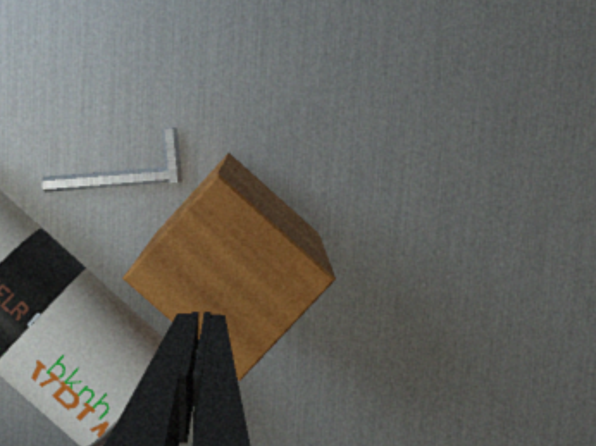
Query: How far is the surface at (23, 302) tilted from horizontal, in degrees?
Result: 24
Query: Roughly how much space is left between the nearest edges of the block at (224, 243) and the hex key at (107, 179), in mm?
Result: 7
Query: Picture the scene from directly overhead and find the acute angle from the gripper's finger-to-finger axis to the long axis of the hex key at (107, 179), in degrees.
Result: 7
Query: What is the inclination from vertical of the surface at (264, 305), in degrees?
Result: 90
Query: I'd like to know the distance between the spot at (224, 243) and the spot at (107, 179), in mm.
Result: 90
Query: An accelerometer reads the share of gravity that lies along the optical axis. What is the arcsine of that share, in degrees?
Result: 79
